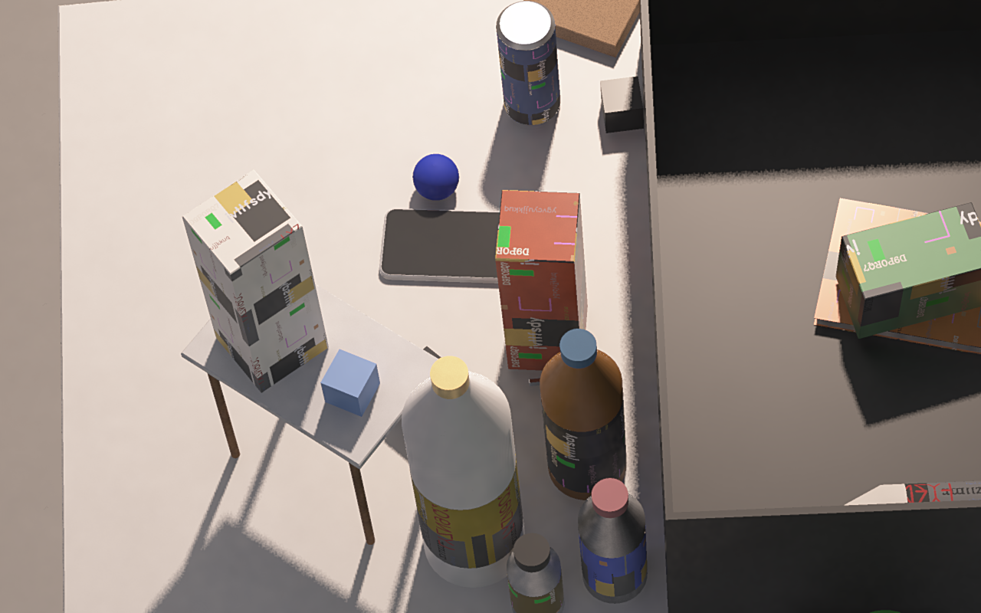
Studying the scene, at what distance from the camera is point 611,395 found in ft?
8.73

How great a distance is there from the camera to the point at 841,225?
2894 millimetres

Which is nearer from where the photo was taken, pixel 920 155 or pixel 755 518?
pixel 755 518

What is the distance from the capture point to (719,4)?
295.9 centimetres

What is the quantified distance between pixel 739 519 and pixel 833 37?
0.64m

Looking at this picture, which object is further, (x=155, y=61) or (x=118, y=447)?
(x=155, y=61)

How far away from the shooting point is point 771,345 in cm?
285.4

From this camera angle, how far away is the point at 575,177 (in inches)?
116.32

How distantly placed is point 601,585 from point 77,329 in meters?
0.55

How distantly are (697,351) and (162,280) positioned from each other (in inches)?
19.33

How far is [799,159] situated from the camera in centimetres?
294.6

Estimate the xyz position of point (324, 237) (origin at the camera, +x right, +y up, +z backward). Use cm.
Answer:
(-15.2, 6.3, -293.9)

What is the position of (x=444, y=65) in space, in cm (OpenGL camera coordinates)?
(-4.3, 22.6, -302.3)

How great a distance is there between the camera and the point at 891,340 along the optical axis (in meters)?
2.85

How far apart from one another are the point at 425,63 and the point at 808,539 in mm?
689

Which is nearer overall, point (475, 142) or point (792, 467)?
point (792, 467)

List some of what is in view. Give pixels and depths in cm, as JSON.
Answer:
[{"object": "box", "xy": [911, 270], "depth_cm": 277.6}]

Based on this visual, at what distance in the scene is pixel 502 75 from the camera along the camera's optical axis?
293.6 centimetres
